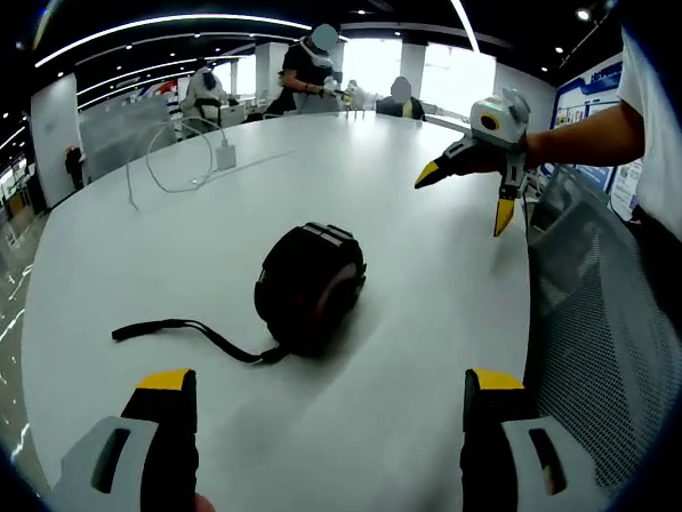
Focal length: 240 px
Input: If I'm looking through this camera, how far away is the spot at pixel (163, 141)? In centimetres, please. Roughly is fine.
Output: Approx. 79 centimeters
Input: Give me the range from the camera to the spot at pixel (235, 304). In centimetres, please. Roughly is fine.
Output: Approx. 21 centimeters
Input: The spot at pixel (144, 154) and the spot at pixel (221, 246): distance? In centimetres, please. Roughly is fine.
Output: Approx. 95 centimeters
